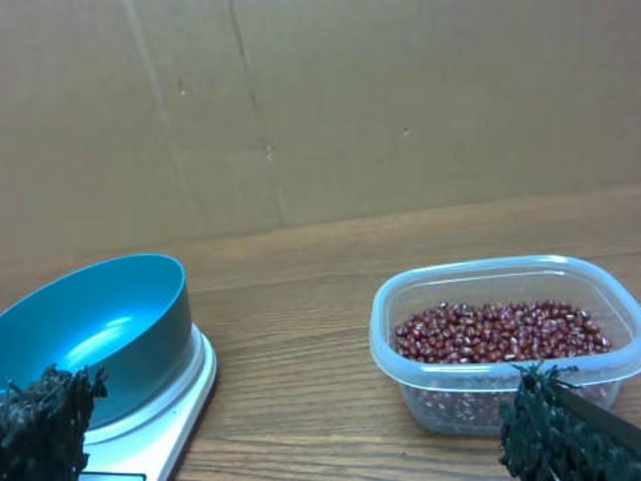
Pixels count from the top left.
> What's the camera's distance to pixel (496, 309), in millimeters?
328
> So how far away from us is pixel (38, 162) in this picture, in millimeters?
665
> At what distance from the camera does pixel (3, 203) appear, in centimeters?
70.8
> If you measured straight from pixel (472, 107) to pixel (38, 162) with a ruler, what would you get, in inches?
25.6
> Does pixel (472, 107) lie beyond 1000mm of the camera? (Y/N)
N
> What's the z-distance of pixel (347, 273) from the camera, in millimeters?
501
